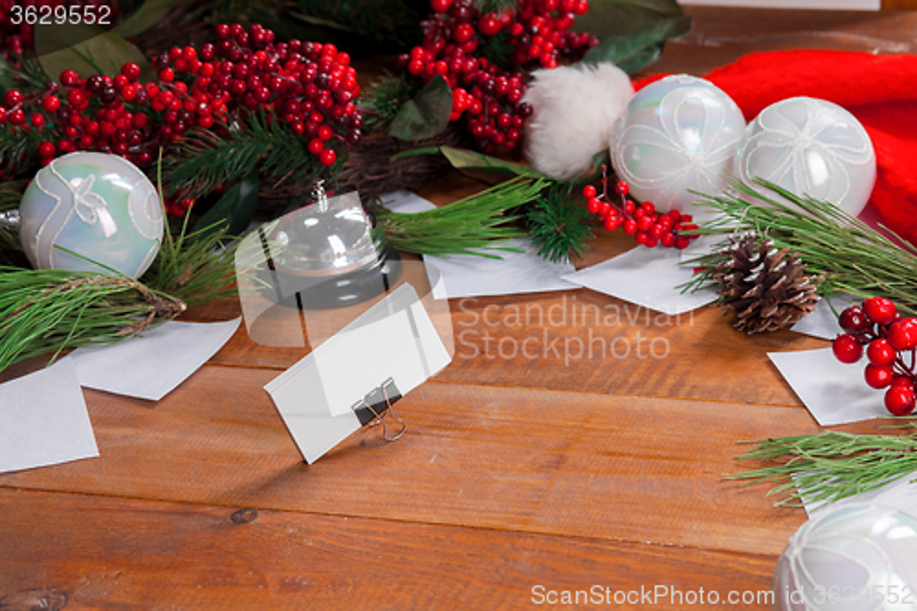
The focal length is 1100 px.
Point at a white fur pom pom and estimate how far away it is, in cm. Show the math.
Pixel: (573, 116)
Opposite edges: (538, 169), (609, 63)
Span in the image = √((609 − 538)² + (169 − 63)²) = 128 px
True span ≈ 8.4 cm
Distance from the camera = focal length × true span ÷ span in the image = 1100 × 8.4 ÷ 128 = 72.2 cm
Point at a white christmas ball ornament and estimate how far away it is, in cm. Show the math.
Pixel: (90, 215)
Opposite edges: (19, 210), (162, 221)
Span in the image = √((162 − 19)² + (221 − 210)²) = 143 px
True span ≈ 8.1 cm
Distance from the camera = focal length × true span ÷ span in the image = 1100 × 8.1 ÷ 143 = 62.3 cm
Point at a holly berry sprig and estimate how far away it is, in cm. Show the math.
Pixel: (639, 217)
Opposite edges: (584, 193), (694, 239)
Span in the image = √((694 − 584)² + (239 − 193)²) = 119 px
True span ≈ 7.5 cm
Distance from the camera = focal length × true span ÷ span in the image = 1100 × 7.5 ÷ 119 = 69.3 cm
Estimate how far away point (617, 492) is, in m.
0.523
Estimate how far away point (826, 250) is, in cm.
62.5
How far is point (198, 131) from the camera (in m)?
0.686
